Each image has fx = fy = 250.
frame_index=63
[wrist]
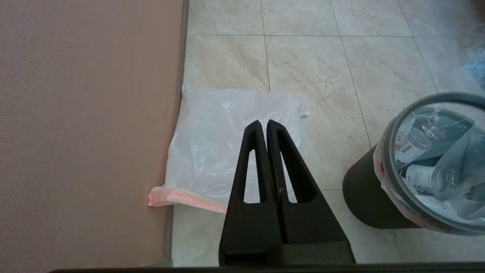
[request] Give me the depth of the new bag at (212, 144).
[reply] 61.8 centimetres.
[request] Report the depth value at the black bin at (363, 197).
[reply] 60.6 centimetres.
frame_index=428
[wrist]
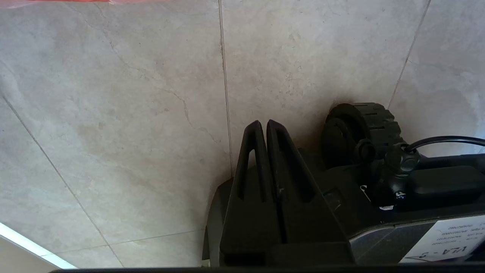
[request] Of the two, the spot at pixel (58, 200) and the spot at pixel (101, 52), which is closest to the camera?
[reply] The spot at pixel (101, 52).
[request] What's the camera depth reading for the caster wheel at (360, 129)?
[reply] 34.8 centimetres.
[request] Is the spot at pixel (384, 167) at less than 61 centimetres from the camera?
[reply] Yep.
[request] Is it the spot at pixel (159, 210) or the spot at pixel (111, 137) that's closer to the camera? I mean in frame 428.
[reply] The spot at pixel (111, 137).
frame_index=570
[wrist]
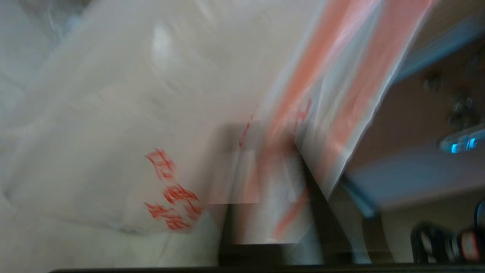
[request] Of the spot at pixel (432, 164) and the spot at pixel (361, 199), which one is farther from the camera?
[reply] The spot at pixel (361, 199).
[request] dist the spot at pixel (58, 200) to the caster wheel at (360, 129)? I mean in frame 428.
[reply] 54.5 centimetres.
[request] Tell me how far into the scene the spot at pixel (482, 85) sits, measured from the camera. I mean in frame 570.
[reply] 71.6 centimetres.
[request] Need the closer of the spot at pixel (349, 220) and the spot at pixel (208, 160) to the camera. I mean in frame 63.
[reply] The spot at pixel (208, 160).
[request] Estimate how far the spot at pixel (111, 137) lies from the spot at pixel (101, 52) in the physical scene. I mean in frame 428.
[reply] 13.8 centimetres.
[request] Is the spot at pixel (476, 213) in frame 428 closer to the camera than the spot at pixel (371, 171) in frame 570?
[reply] Yep.
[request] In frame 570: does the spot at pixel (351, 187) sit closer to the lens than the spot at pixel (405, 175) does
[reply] Nope.
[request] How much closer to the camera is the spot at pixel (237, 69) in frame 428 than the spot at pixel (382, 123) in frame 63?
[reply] 47.1 centimetres.
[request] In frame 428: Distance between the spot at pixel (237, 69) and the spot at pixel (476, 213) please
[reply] 31.2 centimetres.
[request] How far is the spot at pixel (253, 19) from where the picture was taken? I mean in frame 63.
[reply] 102.5 centimetres.
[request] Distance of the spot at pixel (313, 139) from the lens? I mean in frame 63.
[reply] 79.6 centimetres.
